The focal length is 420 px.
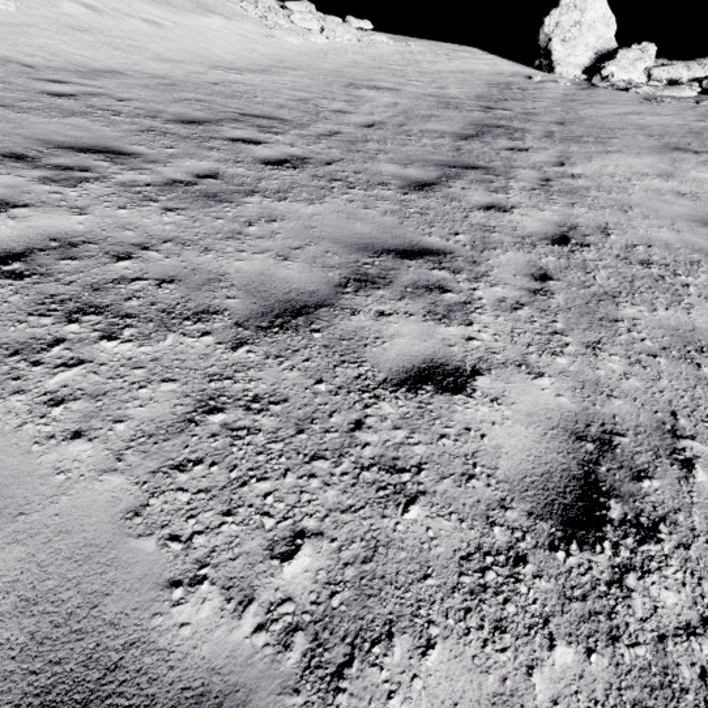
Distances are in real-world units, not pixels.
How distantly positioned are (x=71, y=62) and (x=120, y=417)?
10663 mm

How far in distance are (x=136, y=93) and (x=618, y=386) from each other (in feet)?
30.7

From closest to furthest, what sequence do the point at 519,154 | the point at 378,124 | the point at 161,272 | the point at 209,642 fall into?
the point at 209,642
the point at 161,272
the point at 519,154
the point at 378,124

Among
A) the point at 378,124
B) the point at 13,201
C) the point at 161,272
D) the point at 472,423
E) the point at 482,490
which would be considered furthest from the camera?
the point at 378,124

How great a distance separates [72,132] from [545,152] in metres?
8.82

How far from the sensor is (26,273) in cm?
291

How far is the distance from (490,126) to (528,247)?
716 centimetres

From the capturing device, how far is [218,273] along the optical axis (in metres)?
3.34

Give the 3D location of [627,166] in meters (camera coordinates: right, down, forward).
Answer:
(5.59, -3.86, 8.50)

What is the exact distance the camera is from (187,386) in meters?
2.34

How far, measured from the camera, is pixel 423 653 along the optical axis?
1556 millimetres

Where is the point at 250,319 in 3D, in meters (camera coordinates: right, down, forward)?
(-0.73, -0.25, 2.92)

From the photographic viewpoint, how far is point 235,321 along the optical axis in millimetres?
2867

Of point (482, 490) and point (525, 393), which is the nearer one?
point (482, 490)

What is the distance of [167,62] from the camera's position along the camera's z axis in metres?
10.7

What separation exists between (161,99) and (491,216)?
6.65 m

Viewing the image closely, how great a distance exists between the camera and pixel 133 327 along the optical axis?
2.65 metres

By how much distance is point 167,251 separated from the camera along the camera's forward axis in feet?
11.5

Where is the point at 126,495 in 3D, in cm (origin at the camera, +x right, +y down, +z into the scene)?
(-98, 60, 180)

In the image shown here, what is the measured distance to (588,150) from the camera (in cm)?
926

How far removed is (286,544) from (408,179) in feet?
19.3

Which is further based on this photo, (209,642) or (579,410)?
(579,410)

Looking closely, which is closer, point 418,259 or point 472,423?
point 472,423
